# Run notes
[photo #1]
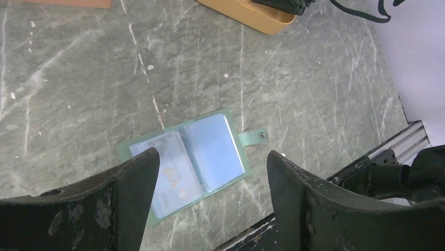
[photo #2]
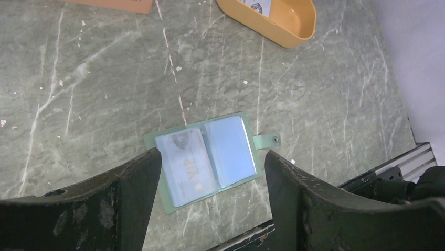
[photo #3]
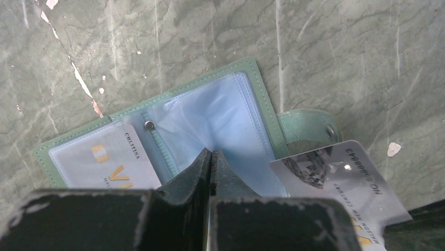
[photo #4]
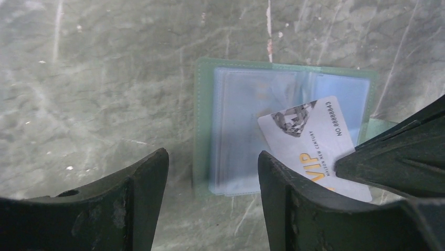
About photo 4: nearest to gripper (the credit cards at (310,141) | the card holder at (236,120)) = the card holder
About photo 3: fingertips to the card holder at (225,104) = 3.3cm
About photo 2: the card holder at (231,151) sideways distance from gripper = right: 1.9cm
